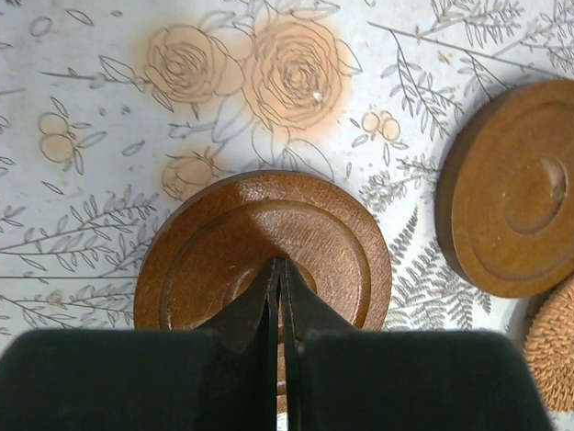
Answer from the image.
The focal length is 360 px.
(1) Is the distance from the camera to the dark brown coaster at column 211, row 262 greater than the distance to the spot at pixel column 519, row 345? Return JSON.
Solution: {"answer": false}
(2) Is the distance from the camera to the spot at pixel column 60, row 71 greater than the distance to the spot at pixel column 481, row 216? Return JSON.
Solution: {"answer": false}
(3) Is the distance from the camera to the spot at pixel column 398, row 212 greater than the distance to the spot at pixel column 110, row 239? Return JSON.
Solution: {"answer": true}
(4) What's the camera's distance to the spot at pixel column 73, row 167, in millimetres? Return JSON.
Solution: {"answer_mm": 124}
